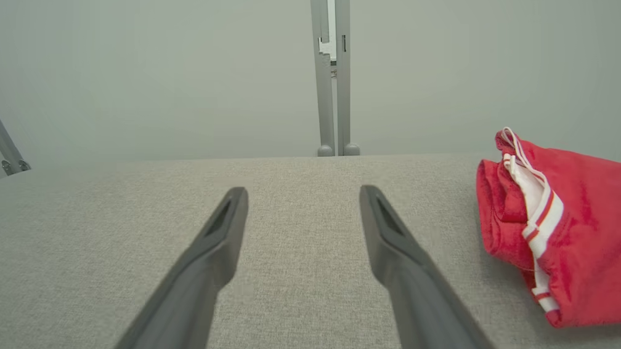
Operator: Distance of the point at <523, 270> from the lens? (Unit: centimetres) Format: JSON
Robot: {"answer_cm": 25.0}
Operator: Distance of the point at <499, 28> from the lens? (Unit: centimetres) Format: JSON
Robot: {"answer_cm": 62.0}
Operator: Distance of the point at <130, 28> from the lens? (Unit: centimetres) Format: JSON
Robot: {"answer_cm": 68.0}
Operator: Distance of the point at <147, 178> from the lens? (Unit: centimetres) Format: JSON
Robot: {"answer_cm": 44.3}
Operator: Distance of the point at <499, 340> from the lens? (Unit: centimetres) Format: JSON
Robot: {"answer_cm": 21.0}
Operator: Distance of the point at <356, 274> from the lens? (Unit: centimetres) Format: JSON
Robot: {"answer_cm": 26.0}
Operator: How far off is the point at <196, 28> from whoever took this picture? (Unit: centimetres) Format: JSON
Robot: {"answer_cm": 67.3}
